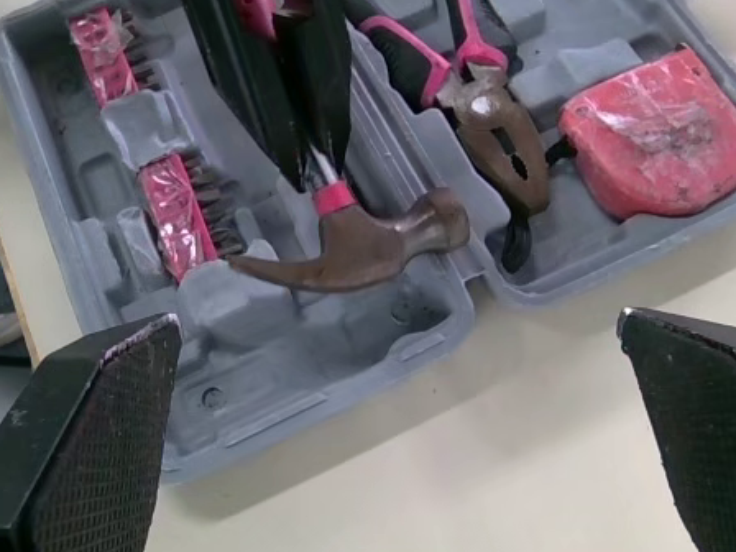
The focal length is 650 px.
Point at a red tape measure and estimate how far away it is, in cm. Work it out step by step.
Location: (656, 133)
Edges: (583, 177), (734, 108)
Size in the image = √((734 − 583)² + (177 − 108)²) = 166 px
True size ≈ 5.8 cm
Depth = focal length × true size / size in the image = 650 × 5.8 / 166 = 22.7 cm
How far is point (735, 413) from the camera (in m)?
0.073
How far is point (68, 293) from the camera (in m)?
0.237
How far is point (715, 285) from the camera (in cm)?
22.2
